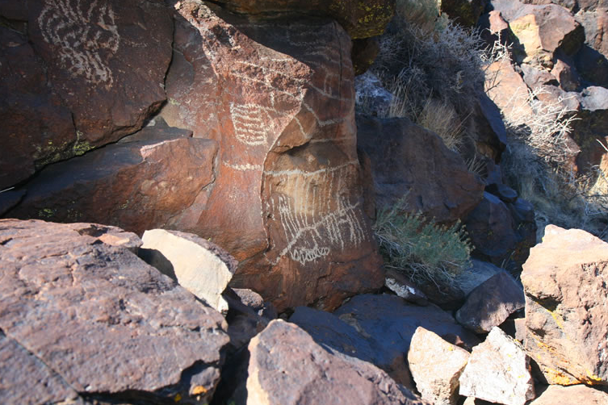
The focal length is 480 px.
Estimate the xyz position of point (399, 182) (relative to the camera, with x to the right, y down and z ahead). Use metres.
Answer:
(0.87, -0.18, 4.36)

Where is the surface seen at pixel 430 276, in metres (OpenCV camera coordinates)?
(0.98, 0.57, 3.71)

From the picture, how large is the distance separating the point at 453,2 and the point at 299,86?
645cm

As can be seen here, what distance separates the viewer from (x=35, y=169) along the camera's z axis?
2.27 metres

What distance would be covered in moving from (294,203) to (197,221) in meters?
0.68

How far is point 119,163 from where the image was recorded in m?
2.41

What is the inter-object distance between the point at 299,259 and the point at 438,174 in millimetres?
2139

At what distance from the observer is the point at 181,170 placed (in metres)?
2.58

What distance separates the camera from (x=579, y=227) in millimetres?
6896

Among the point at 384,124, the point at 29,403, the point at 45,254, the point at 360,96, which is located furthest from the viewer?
the point at 360,96

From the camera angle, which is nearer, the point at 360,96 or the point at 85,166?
the point at 85,166

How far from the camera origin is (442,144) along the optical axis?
4616 millimetres

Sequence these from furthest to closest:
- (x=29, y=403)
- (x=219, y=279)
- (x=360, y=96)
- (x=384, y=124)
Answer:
1. (x=360, y=96)
2. (x=384, y=124)
3. (x=219, y=279)
4. (x=29, y=403)

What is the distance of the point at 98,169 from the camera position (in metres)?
2.37

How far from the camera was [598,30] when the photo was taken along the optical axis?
989 cm

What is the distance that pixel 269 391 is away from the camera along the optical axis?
4.16 ft

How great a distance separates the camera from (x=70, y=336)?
120 centimetres

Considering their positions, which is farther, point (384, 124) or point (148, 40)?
point (384, 124)

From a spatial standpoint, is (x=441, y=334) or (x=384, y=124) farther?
(x=384, y=124)

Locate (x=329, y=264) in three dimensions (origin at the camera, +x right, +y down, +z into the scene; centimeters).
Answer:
(16, 40, 313)

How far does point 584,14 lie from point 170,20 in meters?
10.2

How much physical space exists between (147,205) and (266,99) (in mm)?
948

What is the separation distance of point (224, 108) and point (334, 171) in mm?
924
